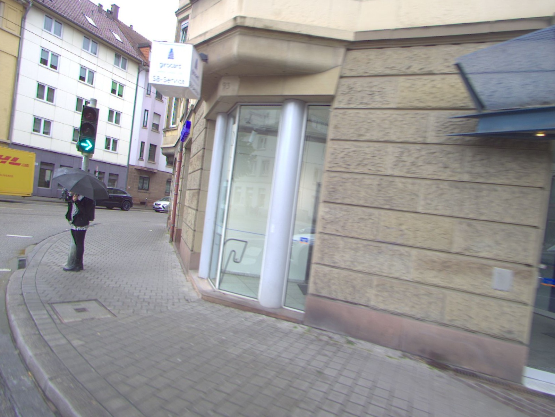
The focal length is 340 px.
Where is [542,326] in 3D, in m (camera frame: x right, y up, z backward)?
(4.69, -2.01, -5.89)

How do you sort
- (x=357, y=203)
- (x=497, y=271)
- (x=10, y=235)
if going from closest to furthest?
(x=497, y=271)
(x=357, y=203)
(x=10, y=235)

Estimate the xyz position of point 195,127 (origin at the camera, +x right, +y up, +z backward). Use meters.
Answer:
(-2.01, 1.90, -8.45)

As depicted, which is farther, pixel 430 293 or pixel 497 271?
pixel 430 293

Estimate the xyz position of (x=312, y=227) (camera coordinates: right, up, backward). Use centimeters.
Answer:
(71, -36, -695)

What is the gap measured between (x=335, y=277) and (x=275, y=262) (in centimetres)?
90

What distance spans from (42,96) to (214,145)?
28.9m

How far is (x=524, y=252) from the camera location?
3453 millimetres

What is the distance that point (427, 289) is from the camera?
150 inches

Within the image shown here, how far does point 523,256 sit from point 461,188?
900 millimetres

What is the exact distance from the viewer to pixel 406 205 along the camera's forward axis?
3966 mm

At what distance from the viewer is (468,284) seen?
3648 mm

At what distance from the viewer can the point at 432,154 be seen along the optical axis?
388cm

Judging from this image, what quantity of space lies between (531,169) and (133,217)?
852 inches

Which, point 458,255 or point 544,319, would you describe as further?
point 544,319

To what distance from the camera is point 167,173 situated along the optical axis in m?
41.0

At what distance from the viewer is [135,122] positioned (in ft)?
119

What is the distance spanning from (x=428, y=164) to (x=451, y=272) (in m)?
1.19

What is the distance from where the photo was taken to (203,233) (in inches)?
264

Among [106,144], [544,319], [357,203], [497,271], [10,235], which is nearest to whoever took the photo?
[497,271]

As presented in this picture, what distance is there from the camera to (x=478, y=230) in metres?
3.63

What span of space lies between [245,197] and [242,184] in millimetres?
275

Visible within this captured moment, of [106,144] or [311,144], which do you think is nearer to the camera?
[311,144]
